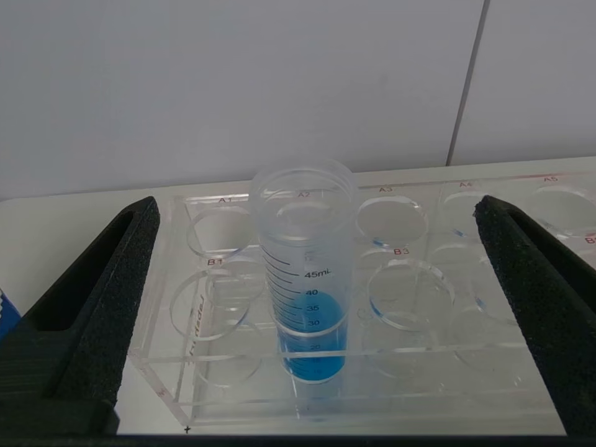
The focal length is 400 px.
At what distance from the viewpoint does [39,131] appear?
279 mm

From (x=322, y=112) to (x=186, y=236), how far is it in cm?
12.7

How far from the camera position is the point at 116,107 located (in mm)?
269

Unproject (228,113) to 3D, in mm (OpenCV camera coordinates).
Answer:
(-48, -76, 277)

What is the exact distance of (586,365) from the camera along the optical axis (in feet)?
0.245

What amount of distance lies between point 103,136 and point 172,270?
4.48 inches

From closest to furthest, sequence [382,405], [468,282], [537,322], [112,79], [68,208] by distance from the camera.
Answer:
[537,322] → [382,405] → [468,282] → [112,79] → [68,208]

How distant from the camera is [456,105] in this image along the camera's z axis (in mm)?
282

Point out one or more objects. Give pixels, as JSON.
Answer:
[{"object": "blue-pigment tube", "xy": [305, 273]}]

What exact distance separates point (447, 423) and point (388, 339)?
0.046 metres

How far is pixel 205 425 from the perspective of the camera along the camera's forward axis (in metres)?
0.201

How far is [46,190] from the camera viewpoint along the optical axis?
1.043ft

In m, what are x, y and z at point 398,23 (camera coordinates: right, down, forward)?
(0.060, -0.119, 0.239)

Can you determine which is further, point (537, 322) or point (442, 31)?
point (442, 31)

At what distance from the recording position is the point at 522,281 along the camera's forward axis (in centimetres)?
9.7

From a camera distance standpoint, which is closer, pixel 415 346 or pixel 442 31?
pixel 415 346

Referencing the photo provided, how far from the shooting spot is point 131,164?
0.306 m

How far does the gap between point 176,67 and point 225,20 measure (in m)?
0.045
